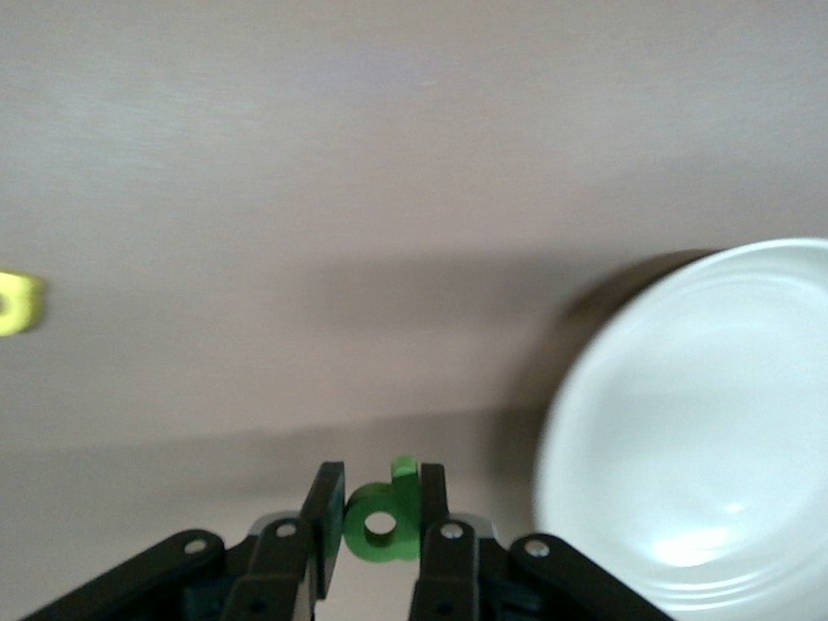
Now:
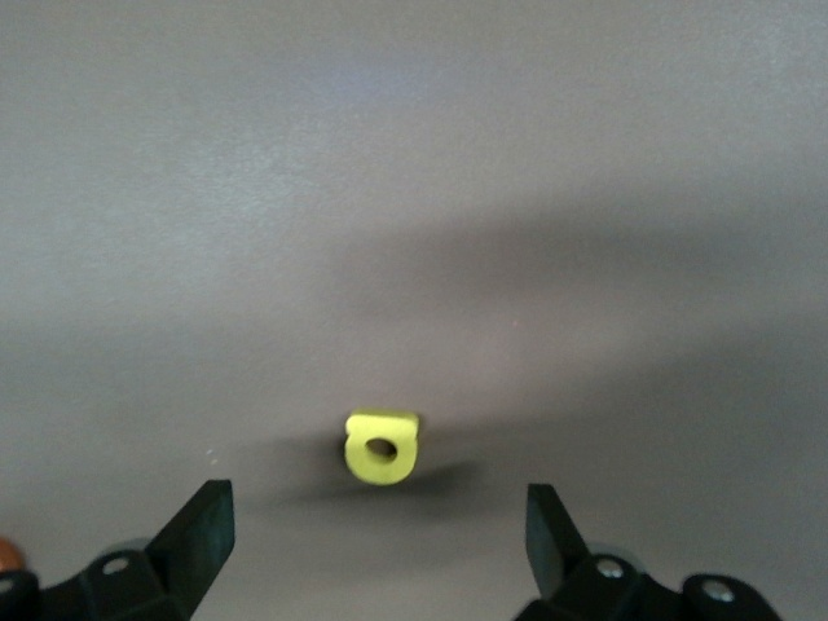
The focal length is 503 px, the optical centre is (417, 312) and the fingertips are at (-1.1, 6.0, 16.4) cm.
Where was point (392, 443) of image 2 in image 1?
[6, 298]
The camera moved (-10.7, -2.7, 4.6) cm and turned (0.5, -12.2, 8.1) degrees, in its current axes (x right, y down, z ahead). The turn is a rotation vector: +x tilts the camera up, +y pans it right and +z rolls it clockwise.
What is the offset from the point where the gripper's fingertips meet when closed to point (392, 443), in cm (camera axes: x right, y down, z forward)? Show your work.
In image 1: (6, 298)
Lens distortion: small
Without the rotation = (6, 298) rotated by (-0.5, 12.2, -8.1) degrees = (162, 347)
Disparity in x = 162 - 392 = -230 px
Pixels from centre = 162 - 417 = -255 px
Depth = (focal length * move right - pixels from centre * move ahead) / disparity = (503 * (-10.7) - (-255) * 4.6) / (-230) = (-5382.1 - (-1173)) / (-230) = -4209.1 / (-230) = 18.3 cm
Right of the camera = (x - centre x) * depth / focal length = (392 - 417) * 18.3 / 503 = -0.9 cm
Down from the camera = (y - centre y) * depth / focal length = (443 - 312) * 18.3 / 503 = 4.8 cm
From the fingertips = (right, down, depth) - fingertips = (-0.9, 4.8, 18.3) - (-1.1, 6.0, 16.4) = (0.2, -1.2, 1.9) cm
Between the fingers? no
